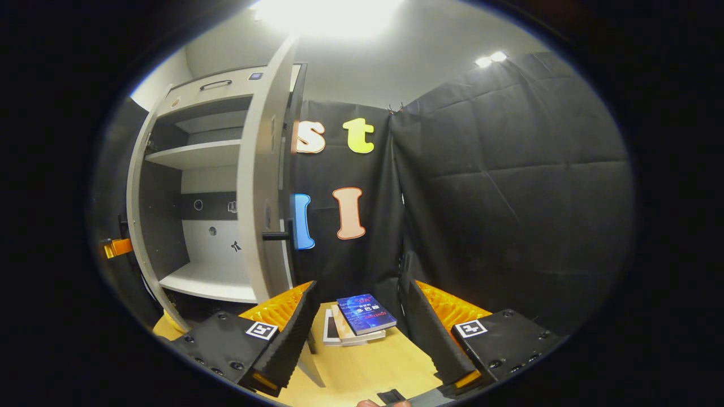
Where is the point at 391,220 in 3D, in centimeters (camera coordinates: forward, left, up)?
(101.0, -15.7, -8.1)

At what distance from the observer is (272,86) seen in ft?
0.44

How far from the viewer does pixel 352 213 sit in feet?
3.16

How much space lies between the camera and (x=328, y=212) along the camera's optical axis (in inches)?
35.84

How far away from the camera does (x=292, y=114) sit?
1.087 ft

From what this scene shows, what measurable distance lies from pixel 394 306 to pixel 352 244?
52.4 centimetres

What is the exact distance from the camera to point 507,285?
1.421 ft

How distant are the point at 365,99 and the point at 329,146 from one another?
50.5 cm

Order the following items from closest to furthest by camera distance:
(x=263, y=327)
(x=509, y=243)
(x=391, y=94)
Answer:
(x=263, y=327)
(x=509, y=243)
(x=391, y=94)

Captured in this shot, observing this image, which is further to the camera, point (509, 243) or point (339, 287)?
point (339, 287)

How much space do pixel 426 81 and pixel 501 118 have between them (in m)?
0.94

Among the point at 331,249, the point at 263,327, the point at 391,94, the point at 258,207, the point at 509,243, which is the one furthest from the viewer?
the point at 391,94

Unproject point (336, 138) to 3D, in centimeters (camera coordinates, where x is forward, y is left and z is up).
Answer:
(94.6, 15.1, 43.7)

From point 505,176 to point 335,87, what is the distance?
1152 mm

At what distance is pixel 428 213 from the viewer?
833 mm

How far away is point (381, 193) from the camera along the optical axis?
1029 millimetres

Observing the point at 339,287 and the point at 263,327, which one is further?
the point at 339,287

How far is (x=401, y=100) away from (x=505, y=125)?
2.992 ft

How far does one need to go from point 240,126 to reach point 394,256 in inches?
40.68

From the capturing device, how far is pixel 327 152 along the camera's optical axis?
3.021 ft

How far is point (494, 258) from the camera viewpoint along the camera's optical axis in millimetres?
500

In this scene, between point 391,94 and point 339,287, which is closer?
point 339,287

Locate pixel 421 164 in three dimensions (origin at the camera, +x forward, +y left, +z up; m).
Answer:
(0.835, -0.283, 0.240)
